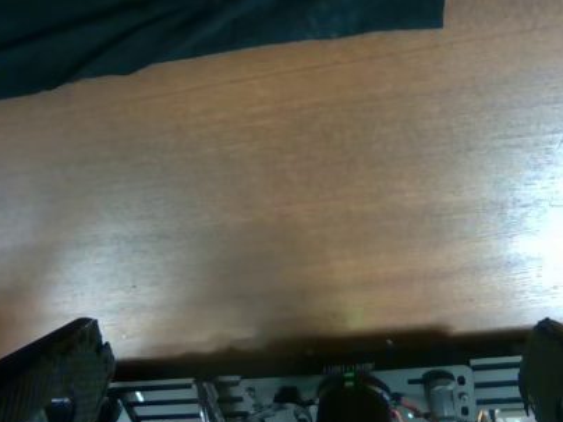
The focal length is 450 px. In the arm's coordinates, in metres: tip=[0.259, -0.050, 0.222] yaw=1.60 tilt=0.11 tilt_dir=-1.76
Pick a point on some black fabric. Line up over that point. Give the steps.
Black fabric: at (20, 11)
Where the gripper would land: (354, 95)
Error right in the image ≈ -0.233 m
Error up in the image ≈ 0.053 m
Image right, in the arm's axes = (cos(yaw), sin(yaw)) = (cos(1.60), sin(1.60)) = (-0.029, 1.000)
Image up, in the arm's axes = (-sin(yaw), cos(yaw)) = (-1.000, -0.029)
Move = error right × image right + error up × image up = -0.233 × (-0.029, 1.000) + 0.053 × (-1.000, -0.029) = (-0.046, -0.235) m
New position = tip + move = (0.259, -0.050) + (-0.046, -0.235) = (0.213, -0.285) m
Distance to move = √((-0.046)² + (-0.235)²) = 0.239 m
Lined up to begin with (within 0.02 m)? 0.239 ≥ 0.02, so no
